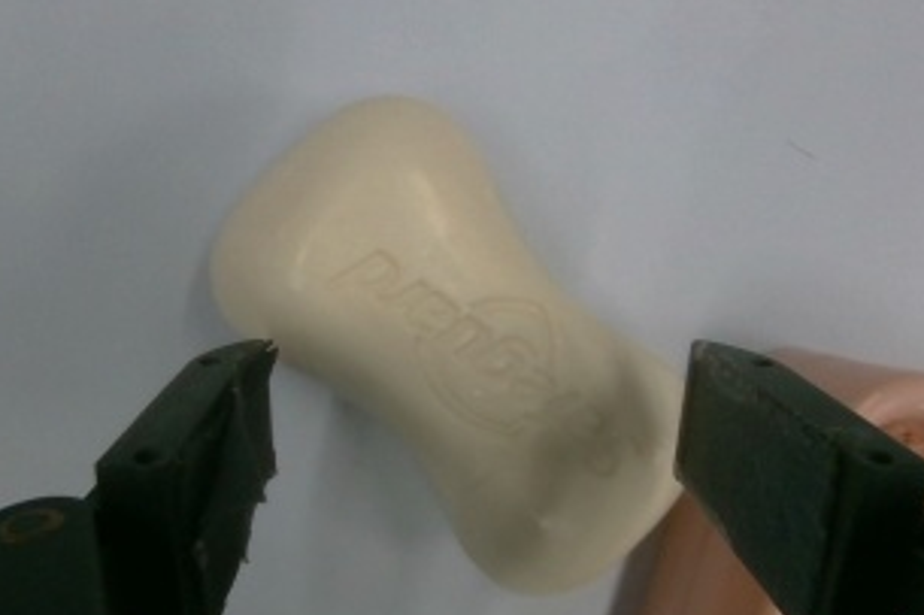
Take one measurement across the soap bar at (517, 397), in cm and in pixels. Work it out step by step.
Actual span ≈ 9.9 cm
Opposite edges: (279, 159), (647, 528)
Span in pixels = √((647 − 279)² + (528 − 159)²) = 521 px
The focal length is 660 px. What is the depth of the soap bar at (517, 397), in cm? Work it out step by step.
Distance from the camera = focal length × actual span ÷ span in pixels = 660 × 9.9 ÷ 521 = 12.5 cm
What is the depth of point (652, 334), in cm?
14.3
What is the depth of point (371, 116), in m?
0.123
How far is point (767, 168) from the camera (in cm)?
14.1
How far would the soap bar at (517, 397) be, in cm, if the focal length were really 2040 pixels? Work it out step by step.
Distance from the camera = focal length × actual span ÷ span in pixels = 2040 × 9.9 ÷ 521 = 38.8 cm
